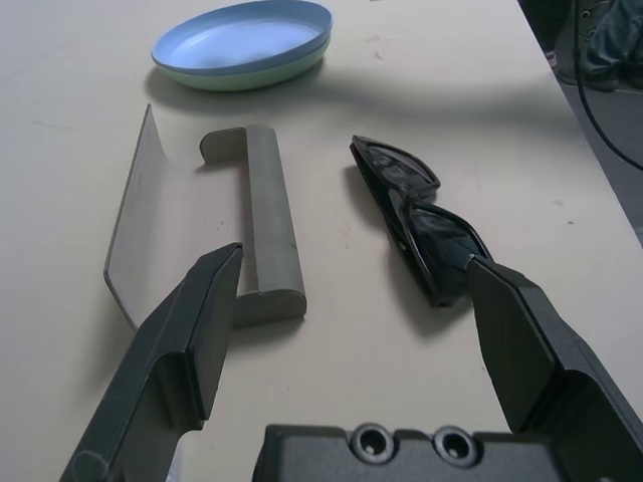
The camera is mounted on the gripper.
the depth at the green plate at (256, 78)?
(a) 193 mm
(b) 716 mm
(c) 372 mm
(d) 100 mm
Answer:
(c) 372 mm
Depth reading at the spot at (344, 208)?
(a) 136 mm
(b) 267 mm
Answer:
(b) 267 mm
Identify whichever of the spot at (605, 175) and the spot at (365, 80) lies farther from the camera.
(a) the spot at (365, 80)
(b) the spot at (605, 175)
Answer:
(a) the spot at (365, 80)
